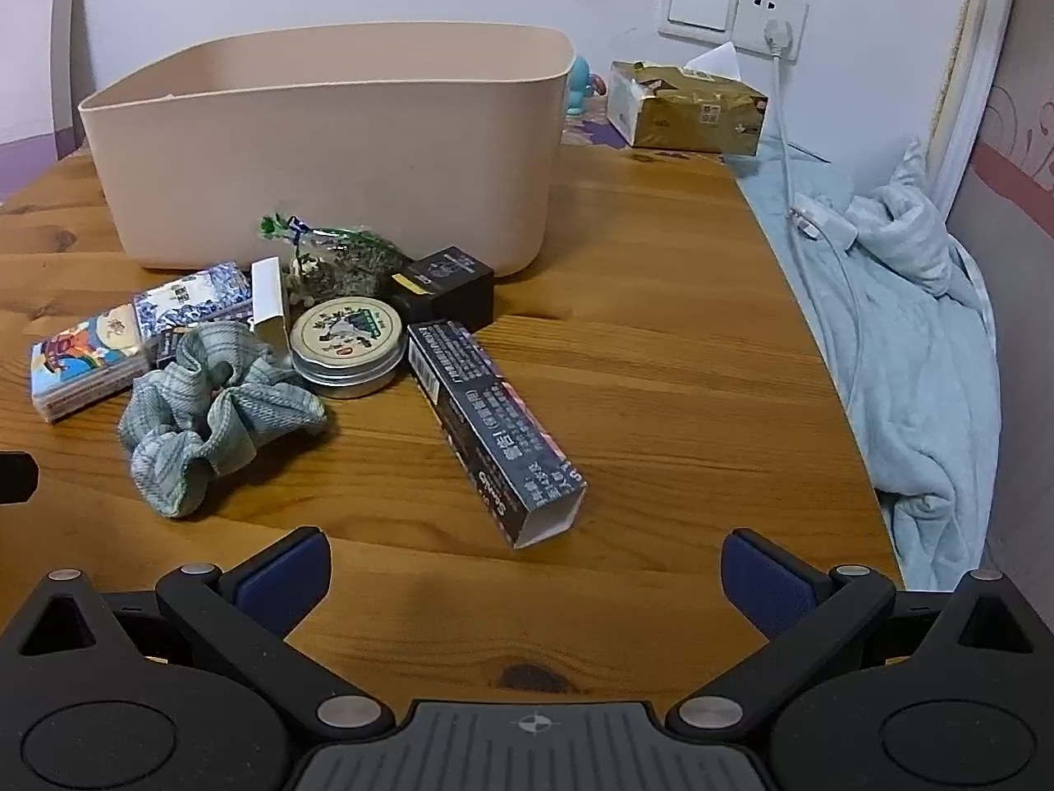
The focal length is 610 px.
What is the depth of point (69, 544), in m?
0.192
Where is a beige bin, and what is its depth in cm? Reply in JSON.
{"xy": [423, 135], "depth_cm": 26.7}
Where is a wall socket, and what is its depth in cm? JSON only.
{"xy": [760, 1], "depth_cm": 56.9}
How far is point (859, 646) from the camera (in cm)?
7.3
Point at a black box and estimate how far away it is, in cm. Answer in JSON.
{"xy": [523, 475], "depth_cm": 21.3}
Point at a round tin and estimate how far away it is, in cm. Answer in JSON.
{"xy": [345, 342], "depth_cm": 26.4}
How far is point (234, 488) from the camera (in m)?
0.224
